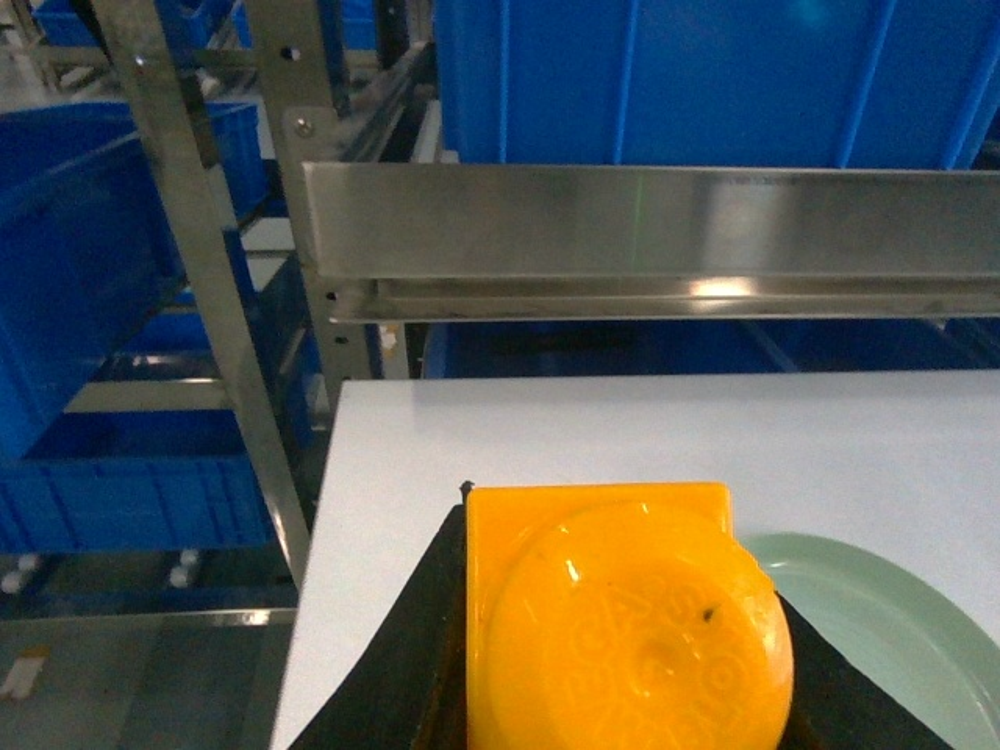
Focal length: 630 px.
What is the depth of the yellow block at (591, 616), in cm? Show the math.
Real size ≈ 3.2 cm
Endpoints: (467, 616), (785, 616)
Apparent size = 785 − 467 = 318 px
Depth = focal length × real size / apparent size = 630 × 3.2 / 318 = 6.3 cm
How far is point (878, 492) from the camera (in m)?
0.416
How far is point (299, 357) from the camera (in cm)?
66.8
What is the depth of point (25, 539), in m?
0.871
